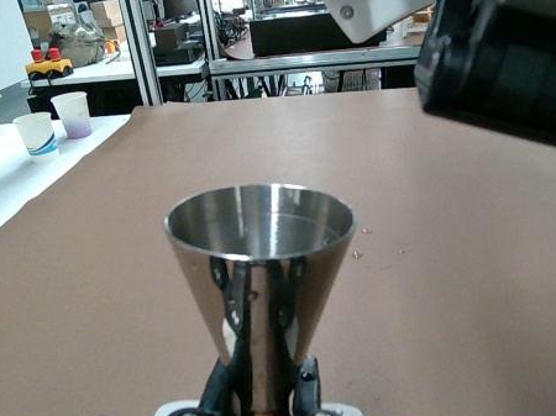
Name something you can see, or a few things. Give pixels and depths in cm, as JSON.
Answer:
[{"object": "silver cup", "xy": [260, 277], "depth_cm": 10.5}]

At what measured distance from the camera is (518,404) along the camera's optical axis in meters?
0.328

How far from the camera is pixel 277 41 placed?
1.720 meters

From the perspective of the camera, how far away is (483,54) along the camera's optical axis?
0.135m

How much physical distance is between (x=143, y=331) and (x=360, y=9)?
349 millimetres

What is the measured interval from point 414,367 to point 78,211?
0.529m

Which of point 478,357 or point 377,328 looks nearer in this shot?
point 478,357

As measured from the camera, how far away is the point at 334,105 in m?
1.062

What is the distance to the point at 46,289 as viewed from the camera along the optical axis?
0.528 meters

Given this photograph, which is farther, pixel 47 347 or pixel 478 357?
pixel 47 347

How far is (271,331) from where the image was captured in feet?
0.381

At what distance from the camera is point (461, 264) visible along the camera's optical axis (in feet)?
1.588

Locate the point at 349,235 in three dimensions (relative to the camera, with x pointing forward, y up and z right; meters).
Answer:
(0.114, -0.007, 0.017)

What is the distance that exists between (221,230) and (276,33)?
5.532 ft

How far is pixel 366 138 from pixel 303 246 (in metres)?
0.742

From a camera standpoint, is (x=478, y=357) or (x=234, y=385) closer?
(x=234, y=385)

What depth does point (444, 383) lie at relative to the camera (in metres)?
0.352

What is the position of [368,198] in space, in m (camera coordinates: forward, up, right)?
(0.643, 0.013, 0.123)
